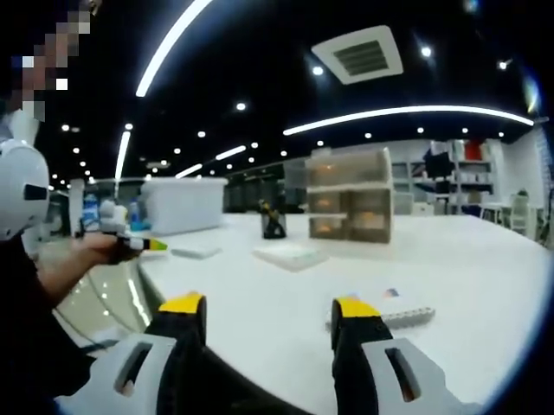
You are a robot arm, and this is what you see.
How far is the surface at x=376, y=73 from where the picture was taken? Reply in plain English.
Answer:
Around 152.9 cm.
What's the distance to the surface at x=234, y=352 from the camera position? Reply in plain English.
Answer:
Maybe 11.8 cm.
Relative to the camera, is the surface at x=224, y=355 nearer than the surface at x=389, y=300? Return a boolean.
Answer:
true
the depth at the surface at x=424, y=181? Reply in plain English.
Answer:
Roughly 343.8 cm.
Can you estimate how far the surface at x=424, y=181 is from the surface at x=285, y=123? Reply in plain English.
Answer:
That's roughly 388.4 cm.
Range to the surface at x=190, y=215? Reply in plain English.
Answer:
The depth is 77.5 cm.
